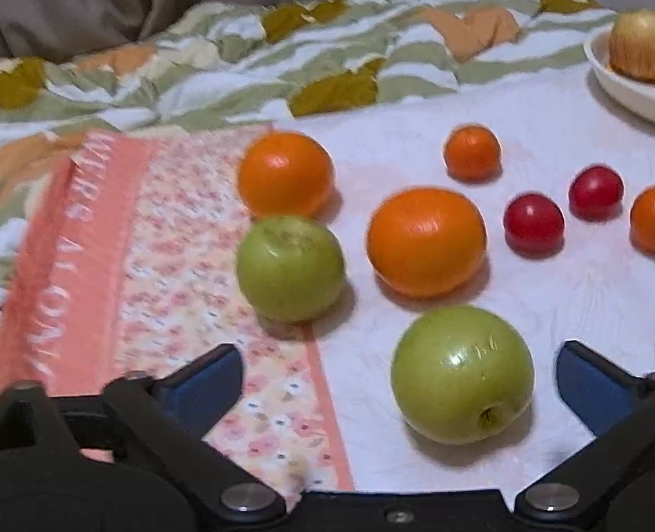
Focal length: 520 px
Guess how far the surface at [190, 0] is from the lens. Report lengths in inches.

It's 50.3in away.

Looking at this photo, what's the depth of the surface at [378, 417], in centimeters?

21.3cm.

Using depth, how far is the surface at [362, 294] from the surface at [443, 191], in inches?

The distance is about 2.6in.

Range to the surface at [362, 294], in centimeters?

26.4cm from the camera.

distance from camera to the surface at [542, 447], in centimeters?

The depth is 18.6cm.

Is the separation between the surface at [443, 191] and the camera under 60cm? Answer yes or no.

Yes

